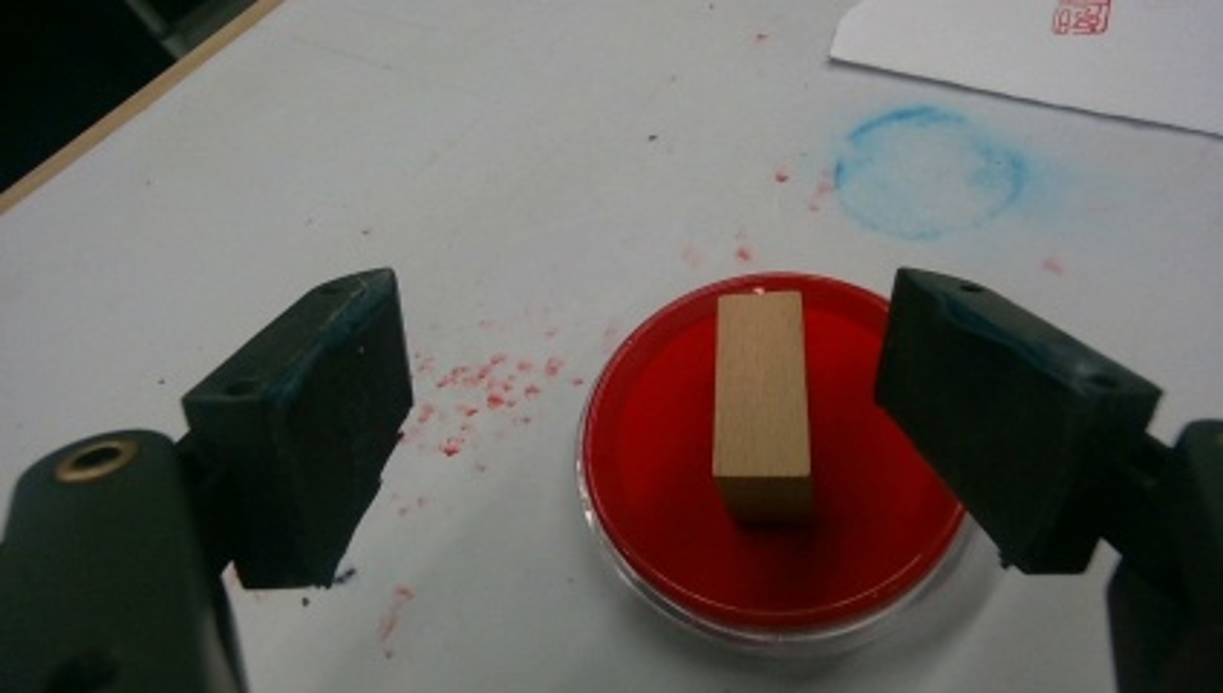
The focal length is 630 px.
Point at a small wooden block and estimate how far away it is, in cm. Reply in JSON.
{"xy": [760, 402], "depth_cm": 10.3}
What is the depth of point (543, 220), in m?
0.200
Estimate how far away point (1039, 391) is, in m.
0.072
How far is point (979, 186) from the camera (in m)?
0.159
